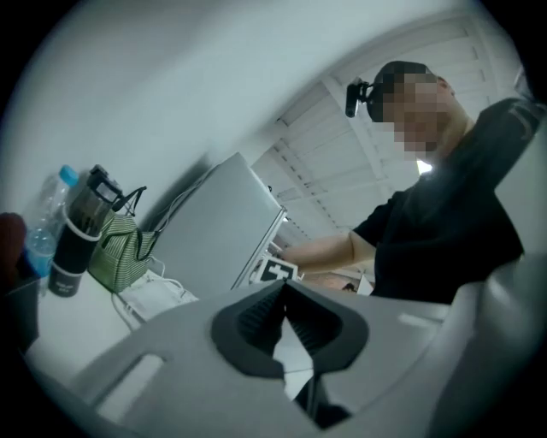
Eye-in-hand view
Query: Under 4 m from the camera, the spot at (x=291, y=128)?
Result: yes
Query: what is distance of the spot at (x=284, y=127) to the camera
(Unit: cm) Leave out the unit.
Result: 175.6
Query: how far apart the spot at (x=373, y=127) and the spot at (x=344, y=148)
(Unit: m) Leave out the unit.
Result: 0.500
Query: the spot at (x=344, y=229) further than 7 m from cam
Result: no
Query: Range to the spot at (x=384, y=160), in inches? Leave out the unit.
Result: 55.6
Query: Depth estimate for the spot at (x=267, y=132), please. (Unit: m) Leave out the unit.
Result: 1.561
